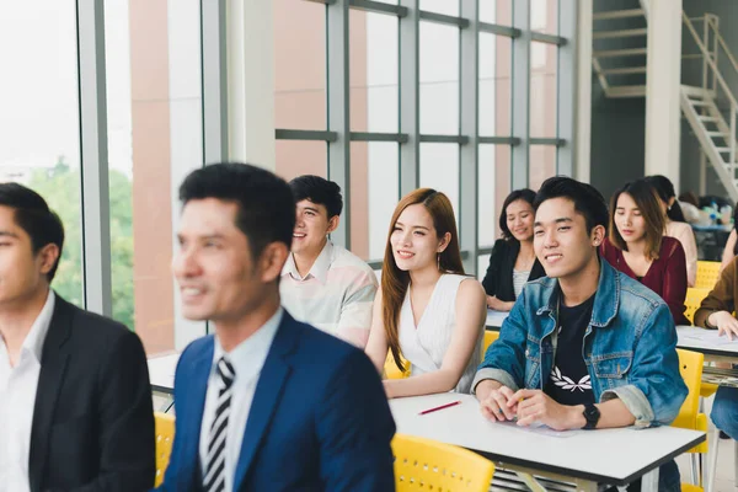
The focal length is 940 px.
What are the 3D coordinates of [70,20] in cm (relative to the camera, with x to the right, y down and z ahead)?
(-139, -105, 437)

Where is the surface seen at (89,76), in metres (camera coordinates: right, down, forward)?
(-1.30, -0.79, 4.38)

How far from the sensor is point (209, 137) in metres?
5.09

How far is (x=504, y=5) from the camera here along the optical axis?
7.73 m

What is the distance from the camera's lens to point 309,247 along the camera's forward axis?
3.76m

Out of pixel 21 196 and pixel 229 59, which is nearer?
pixel 21 196

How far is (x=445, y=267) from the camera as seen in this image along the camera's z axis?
3.36 metres

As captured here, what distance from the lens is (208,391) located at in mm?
1473

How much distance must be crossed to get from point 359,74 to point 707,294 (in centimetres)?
278

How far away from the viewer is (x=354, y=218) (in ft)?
20.4

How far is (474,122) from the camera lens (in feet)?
23.8

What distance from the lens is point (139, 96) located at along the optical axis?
4.73 m

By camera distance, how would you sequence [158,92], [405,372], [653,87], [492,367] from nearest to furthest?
[492,367]
[405,372]
[158,92]
[653,87]

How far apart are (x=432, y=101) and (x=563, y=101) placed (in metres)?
2.05

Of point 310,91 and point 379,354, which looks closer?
point 379,354

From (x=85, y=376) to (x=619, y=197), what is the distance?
3.53 m

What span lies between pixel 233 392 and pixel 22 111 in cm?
315

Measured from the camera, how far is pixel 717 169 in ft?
35.7

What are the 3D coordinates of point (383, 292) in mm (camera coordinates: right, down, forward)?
(51, 165, 3373)

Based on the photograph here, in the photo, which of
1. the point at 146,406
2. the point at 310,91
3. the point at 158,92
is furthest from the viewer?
the point at 310,91

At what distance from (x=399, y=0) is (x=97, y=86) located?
2782mm

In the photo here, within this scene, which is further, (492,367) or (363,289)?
(363,289)

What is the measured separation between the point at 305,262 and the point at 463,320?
0.84m
